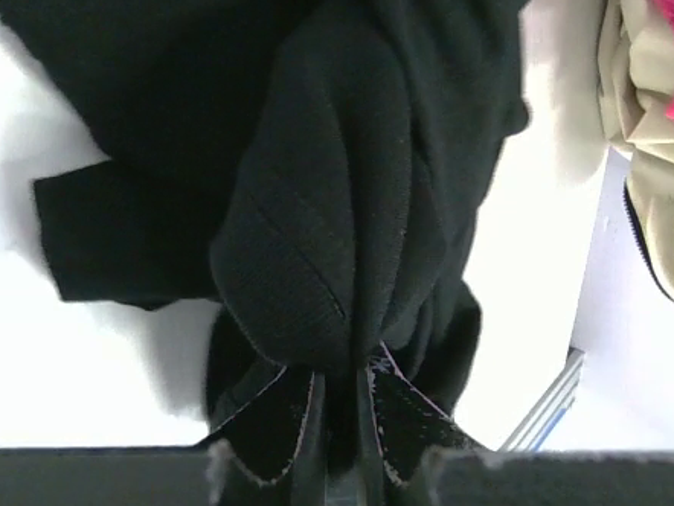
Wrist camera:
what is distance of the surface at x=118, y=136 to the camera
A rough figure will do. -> ~0.15 m
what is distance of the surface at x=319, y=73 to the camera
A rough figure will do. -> ~0.14 m
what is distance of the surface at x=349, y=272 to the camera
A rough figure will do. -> ~0.12 m
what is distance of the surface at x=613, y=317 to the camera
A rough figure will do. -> ~0.60 m
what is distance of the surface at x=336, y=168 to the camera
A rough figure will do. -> ~0.13 m
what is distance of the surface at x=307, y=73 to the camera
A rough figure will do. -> ~0.14 m
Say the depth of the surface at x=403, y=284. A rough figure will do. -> ~0.15 m
